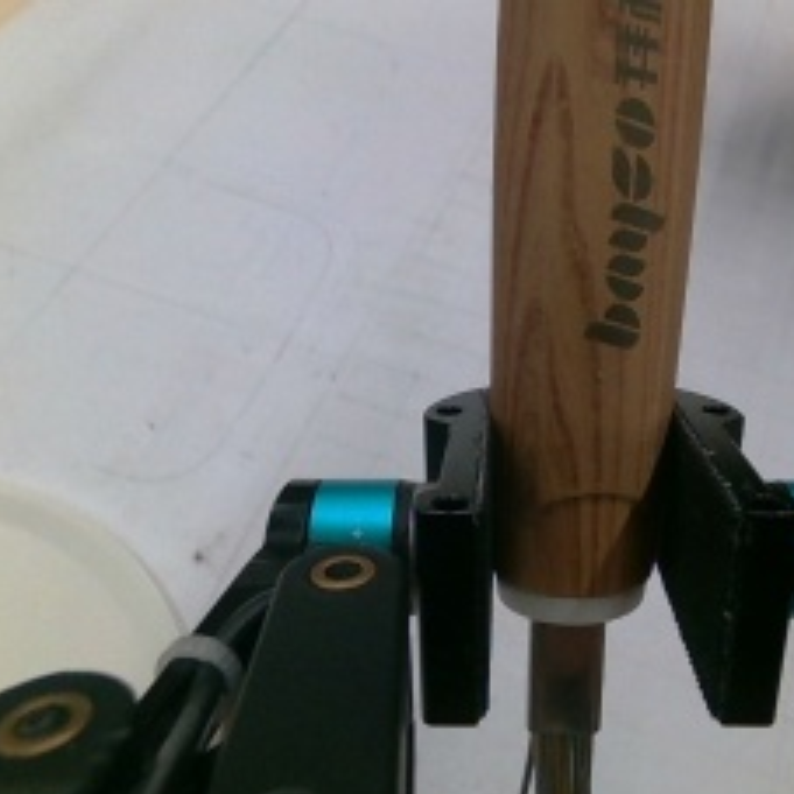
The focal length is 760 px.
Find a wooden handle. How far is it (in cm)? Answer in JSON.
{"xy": [599, 57], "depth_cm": 7.8}
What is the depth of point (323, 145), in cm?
37.6
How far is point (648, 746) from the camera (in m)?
0.249
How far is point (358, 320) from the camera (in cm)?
32.5
